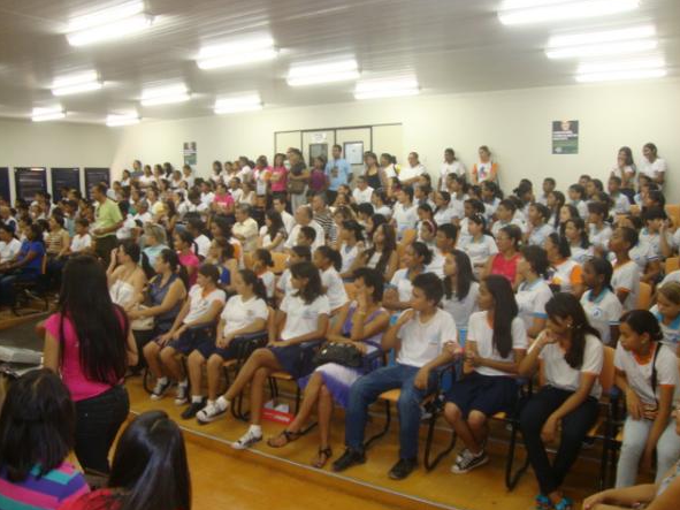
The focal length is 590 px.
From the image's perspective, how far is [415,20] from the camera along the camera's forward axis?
6026 millimetres

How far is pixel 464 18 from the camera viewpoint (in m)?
5.95

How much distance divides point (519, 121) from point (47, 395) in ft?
34.2

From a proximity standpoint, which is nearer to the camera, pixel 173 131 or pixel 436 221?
pixel 436 221

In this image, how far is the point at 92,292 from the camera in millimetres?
2569

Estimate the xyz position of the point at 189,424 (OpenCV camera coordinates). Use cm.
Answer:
(-117, 131, 456)

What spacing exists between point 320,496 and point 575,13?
486 centimetres

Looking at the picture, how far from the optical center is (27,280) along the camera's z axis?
27.6ft

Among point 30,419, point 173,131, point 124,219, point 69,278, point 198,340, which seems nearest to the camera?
point 30,419

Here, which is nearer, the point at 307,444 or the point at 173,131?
the point at 307,444

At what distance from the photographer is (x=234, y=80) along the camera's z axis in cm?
948

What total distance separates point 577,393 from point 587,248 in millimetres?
2987

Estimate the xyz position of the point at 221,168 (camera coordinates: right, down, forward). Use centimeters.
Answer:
(-290, -211, 1445)

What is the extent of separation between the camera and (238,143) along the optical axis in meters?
14.8

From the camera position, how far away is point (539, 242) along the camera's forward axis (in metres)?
6.88

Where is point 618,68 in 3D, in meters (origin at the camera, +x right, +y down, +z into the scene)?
(4.09, -2.74, 8.68)

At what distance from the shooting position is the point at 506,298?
3725mm

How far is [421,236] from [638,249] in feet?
7.32

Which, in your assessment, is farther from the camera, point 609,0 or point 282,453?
point 609,0

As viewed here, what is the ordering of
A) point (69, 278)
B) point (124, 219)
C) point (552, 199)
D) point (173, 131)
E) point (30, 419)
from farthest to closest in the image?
1. point (173, 131)
2. point (124, 219)
3. point (552, 199)
4. point (69, 278)
5. point (30, 419)

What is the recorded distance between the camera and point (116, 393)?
2679 mm

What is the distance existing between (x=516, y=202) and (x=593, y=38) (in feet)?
7.50

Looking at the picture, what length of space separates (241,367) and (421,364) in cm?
155
